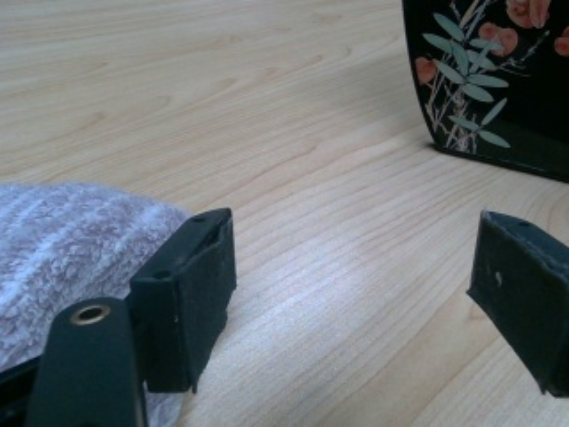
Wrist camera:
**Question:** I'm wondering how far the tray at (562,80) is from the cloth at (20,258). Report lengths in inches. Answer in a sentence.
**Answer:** Taking depth into account, the cloth at (20,258) and the tray at (562,80) are 9.4 in apart.

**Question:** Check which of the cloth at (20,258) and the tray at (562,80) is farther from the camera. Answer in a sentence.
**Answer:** As for the cloth at (20,258) and the tray at (562,80), the farther away is the tray.

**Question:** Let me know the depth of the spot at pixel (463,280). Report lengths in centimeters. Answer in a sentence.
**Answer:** The depth of the spot at pixel (463,280) is 17.3 cm.

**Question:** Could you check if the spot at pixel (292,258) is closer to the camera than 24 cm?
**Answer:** Yes

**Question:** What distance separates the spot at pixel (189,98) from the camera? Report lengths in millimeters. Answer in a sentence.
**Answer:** The distance between the lens and the spot at pixel (189,98) is 262 mm.

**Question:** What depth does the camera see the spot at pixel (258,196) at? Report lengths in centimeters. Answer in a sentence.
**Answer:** From the viewpoint of this photo, the spot at pixel (258,196) is 20.3 cm away.

